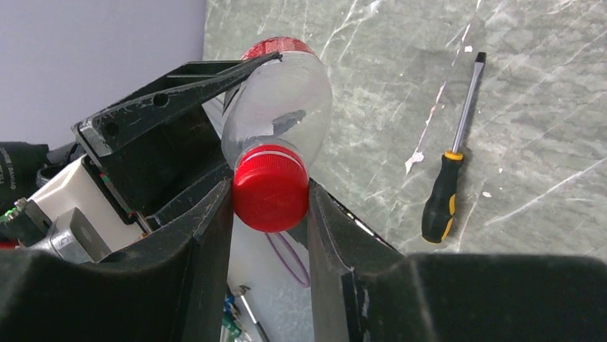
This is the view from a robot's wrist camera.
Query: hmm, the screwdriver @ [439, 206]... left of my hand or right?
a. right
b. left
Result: a
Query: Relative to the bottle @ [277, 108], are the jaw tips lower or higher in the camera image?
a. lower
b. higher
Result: a
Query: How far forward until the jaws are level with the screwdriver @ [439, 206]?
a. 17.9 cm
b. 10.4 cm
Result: b
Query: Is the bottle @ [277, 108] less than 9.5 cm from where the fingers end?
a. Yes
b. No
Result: a
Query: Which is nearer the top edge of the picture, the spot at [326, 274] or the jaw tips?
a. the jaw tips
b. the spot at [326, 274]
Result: a
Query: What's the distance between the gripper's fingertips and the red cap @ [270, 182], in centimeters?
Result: 1.6 cm
